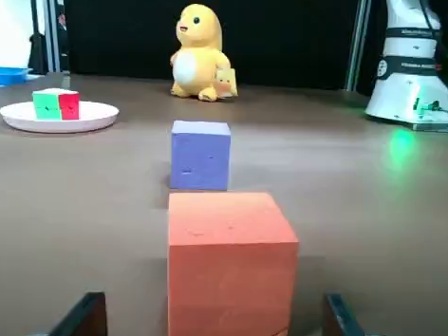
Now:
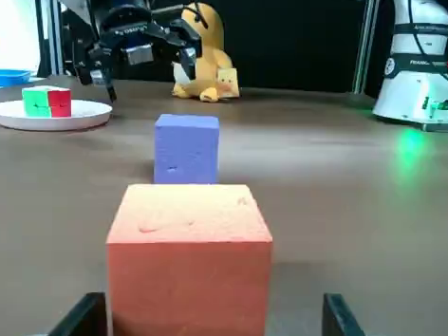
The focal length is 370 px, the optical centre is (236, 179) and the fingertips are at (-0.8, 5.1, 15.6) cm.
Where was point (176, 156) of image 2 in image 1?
[191, 160]
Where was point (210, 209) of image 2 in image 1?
[243, 215]
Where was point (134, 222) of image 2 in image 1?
[185, 227]
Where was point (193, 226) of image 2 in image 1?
[233, 230]
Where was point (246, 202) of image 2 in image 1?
[272, 209]
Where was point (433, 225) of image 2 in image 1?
[426, 222]
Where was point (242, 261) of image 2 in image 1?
[275, 258]
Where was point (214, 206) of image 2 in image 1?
[247, 212]
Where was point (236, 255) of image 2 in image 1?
[270, 254]
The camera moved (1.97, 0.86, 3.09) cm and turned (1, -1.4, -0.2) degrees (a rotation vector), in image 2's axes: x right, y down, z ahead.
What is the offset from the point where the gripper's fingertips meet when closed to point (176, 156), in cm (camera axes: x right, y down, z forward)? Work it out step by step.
Same point in image 1: (191, 160)
Lens distortion: small
With the camera's turn undone = (191, 160) rotated by (-1, 1.4, 0.2) degrees = (200, 166)
Disparity in x = 200 − 176 = 24 px
Pixels from centre = 200 − 236 = -36 px
Depth = (focal length × move right − pixels from centre × move ahead) / disparity = (370 × 1.97 − (-36) × 3.09) / 24 = (728.9 − (-111.24)) / 24 = 840.14 / 24 = 35.0 cm
Right of the camera = (x − centre x) × depth / focal length = (176 − 236) × 35.0 / 370 = -5.7 cm
Down from the camera = (y − centre y) × depth / focal length = (156 − 179) × 35.0 / 370 = -2.2 cm
From the fingertips = (right, down, depth) − fingertips = (-5.7, -2.2, 35.0) − (-0.8, 5.1, 15.6) = (-4.9, -7.3, 19.4) cm
Between the fingers? no
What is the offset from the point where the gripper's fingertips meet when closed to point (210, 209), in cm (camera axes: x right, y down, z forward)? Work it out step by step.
Same point in image 1: (243, 215)
Lens distortion: small
With the camera's turn undone = (243, 215) rotated by (-1, 1.4, 0.2) degrees = (252, 222)
Disparity in x = 252 − 210 = 42 px
Pixels from centre = 252 − 236 = 16 px
Depth = (focal length × move right − pixels from centre × move ahead) / disparity = (370 × 1.97 − 16 × 3.09) / 42 = (728.9 − 49.44) / 42 = 679.46 / 42 = 16.2 cm
Right of the camera = (x − centre x) × depth / focal length = (210 − 236) × 16.2 / 370 = -1.1 cm
Down from the camera = (y − centre y) × depth / focal length = (209 − 179) × 16.2 / 370 = 1.3 cm
From the fingertips = (right, down, depth) − fingertips = (-1.1, 1.3, 16.2) − (-0.8, 5.1, 15.6) = (-0.3, -3.8, 0.6) cm
Between the fingers? no
